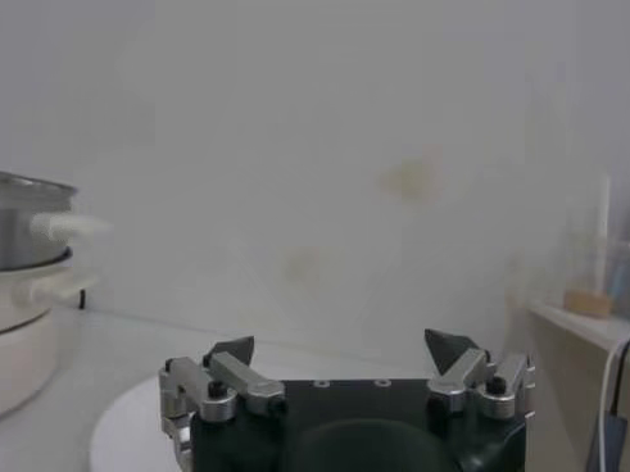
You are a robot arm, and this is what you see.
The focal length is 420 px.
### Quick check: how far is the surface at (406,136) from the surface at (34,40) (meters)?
roughly 0.659 meters

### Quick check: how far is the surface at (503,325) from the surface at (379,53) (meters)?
roughly 0.516 meters

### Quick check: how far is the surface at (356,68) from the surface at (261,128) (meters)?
roughly 0.188 meters

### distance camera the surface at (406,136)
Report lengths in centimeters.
roughly 71.7 centimeters

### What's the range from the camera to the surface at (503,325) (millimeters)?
roughly 736 millimeters

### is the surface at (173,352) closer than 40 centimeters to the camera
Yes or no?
no

